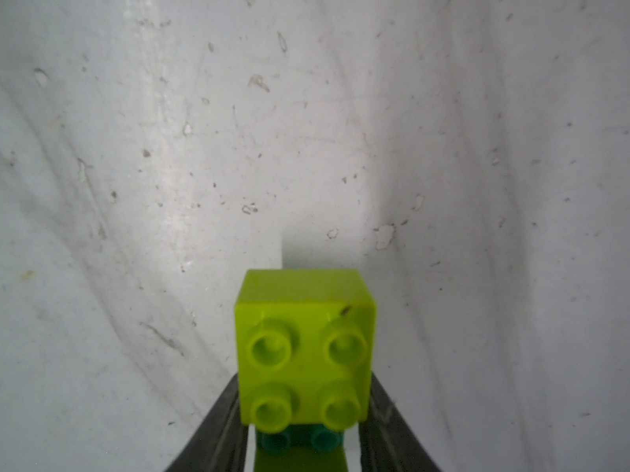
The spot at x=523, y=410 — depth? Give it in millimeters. It's 123 millimeters away.
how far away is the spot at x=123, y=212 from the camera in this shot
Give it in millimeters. That's 85 millimeters.
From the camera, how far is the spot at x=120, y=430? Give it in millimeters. About 106 millimeters.
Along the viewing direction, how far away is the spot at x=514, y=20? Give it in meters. That's 0.082 meters.
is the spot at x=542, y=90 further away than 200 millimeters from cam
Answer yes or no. no
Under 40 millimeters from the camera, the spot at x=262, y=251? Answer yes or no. no
